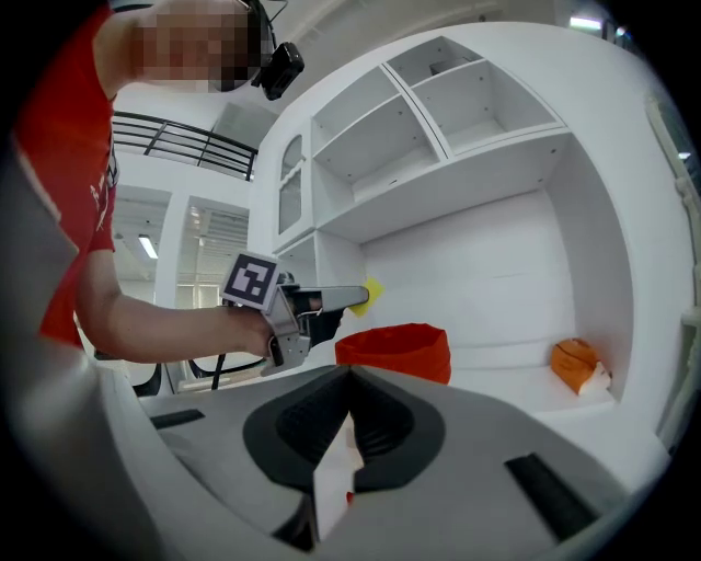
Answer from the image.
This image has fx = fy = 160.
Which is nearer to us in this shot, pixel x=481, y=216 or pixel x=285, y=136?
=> Pixel x=481, y=216.
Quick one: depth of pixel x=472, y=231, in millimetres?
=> 405 mm.
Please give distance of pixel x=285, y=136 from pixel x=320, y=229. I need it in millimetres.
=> 1669 mm.
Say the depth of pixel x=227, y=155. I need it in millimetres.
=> 1867 mm.
